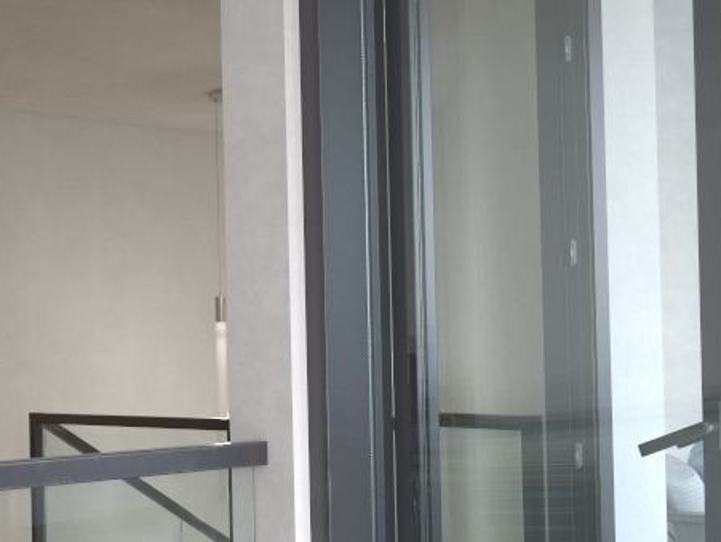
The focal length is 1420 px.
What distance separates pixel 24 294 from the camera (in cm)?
813

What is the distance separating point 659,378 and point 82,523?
110 cm

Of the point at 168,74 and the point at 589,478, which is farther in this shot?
the point at 168,74

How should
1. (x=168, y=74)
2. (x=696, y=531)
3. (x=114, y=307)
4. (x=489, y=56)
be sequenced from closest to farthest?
(x=696, y=531) → (x=489, y=56) → (x=168, y=74) → (x=114, y=307)

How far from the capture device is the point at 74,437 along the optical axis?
6.79 meters

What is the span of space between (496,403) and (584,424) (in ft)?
0.68

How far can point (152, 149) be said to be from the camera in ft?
29.1

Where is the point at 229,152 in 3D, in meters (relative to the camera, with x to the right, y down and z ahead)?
(-0.28, -0.25, 3.07)

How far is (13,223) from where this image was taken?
26.6ft

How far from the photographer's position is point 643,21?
2.56 m

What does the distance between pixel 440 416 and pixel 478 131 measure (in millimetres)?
572

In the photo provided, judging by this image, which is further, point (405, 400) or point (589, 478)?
point (405, 400)

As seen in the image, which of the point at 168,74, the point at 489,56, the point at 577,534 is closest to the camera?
the point at 577,534

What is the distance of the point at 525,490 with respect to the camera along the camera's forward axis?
8.88 feet

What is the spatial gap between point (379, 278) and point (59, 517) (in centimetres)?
84

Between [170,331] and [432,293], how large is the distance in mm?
6155

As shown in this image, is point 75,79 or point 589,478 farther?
point 75,79

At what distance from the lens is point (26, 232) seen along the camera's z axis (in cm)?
816

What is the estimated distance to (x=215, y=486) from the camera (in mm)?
2887

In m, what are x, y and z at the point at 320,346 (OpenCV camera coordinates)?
(-0.08, 0.16, 2.93)

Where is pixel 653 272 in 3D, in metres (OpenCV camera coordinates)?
(0.51, 0.00, 2.53)

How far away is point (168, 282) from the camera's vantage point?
8895 millimetres

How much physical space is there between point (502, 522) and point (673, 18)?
0.99 m
